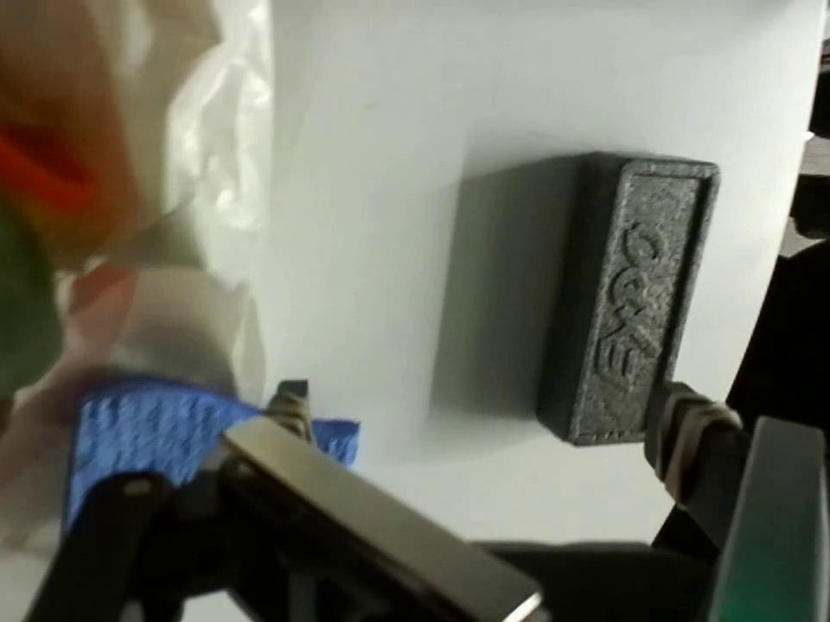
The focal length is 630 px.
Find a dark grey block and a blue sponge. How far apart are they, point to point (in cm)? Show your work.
Dark grey block: pixel (645, 193), depth ≈ 25.5 cm
Blue sponge: pixel (153, 420), depth ≈ 23.4 cm
Gap in the image plane ≈ 21.0 cm
Depth gap = 25.5 - 23.4 = 2.1 cm
Straight-line distance = √(gap in the image plane² + depth gap²) = √(21.0² + 2.1²) = 21.1 cm
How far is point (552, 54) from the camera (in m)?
0.252
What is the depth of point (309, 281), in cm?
25.7
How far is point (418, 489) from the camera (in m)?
0.308
